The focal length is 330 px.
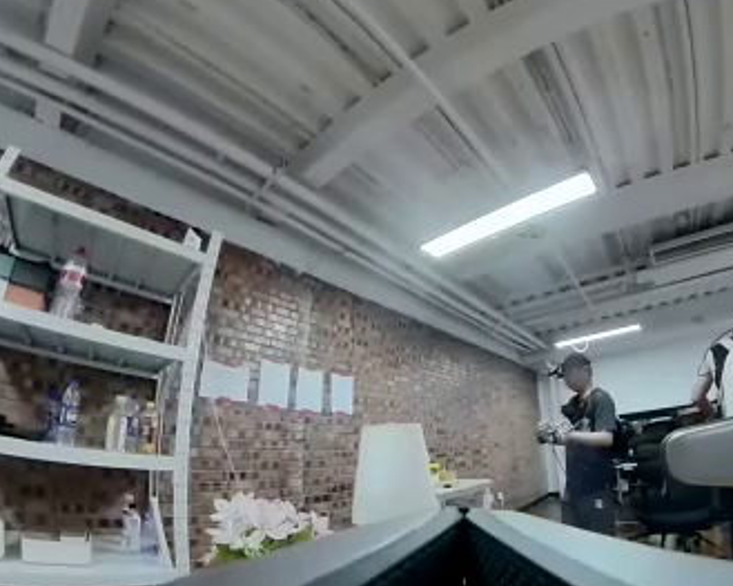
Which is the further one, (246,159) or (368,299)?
(368,299)

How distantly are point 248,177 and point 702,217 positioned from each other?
152.99 inches

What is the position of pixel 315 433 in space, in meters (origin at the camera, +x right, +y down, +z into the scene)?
(-0.383, 0.953, 2.241)

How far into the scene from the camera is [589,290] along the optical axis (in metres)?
3.27

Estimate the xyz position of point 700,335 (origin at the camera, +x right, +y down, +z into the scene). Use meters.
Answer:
(4.580, 0.435, 3.189)

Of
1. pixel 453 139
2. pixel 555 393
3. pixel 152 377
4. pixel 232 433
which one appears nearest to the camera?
pixel 152 377

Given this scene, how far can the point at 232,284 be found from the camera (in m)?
2.22

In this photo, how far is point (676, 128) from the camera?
163.0 centimetres

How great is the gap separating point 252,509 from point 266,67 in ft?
7.05

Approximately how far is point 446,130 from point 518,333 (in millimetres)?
2953

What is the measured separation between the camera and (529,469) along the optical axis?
13.958 feet

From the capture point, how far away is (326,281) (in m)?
2.78

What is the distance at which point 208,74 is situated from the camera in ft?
6.14

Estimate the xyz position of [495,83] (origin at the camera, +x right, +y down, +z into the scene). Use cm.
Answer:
(68.5, -126.2, 175.9)

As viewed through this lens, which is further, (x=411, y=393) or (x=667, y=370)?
(x=667, y=370)

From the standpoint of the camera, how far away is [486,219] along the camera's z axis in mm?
1923

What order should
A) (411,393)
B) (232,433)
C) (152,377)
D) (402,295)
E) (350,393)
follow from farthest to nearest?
(402,295)
(411,393)
(350,393)
(232,433)
(152,377)

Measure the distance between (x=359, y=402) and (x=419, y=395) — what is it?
769 millimetres

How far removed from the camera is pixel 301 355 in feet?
7.86

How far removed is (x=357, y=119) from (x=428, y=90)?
0.47 metres

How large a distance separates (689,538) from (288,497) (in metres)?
2.59

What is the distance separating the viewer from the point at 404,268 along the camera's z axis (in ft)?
9.66

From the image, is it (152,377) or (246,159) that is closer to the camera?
(152,377)
